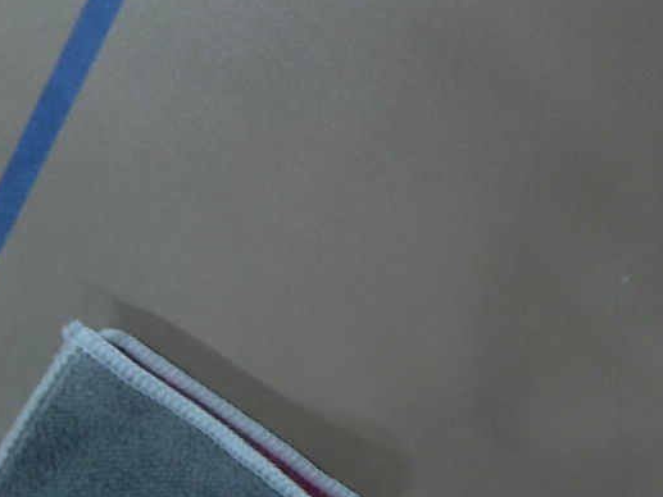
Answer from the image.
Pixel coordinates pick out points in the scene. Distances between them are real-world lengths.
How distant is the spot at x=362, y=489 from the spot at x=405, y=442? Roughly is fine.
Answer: Around 0.02 meters.
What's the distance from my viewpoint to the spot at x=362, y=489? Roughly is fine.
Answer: Around 0.18 meters.
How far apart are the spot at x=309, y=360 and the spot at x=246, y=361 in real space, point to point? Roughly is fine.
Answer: Around 0.02 meters.
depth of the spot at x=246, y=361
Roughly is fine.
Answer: Around 0.18 meters.
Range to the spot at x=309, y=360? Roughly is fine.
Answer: Around 0.17 meters.
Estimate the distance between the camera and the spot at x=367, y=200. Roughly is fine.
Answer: Around 0.17 meters.
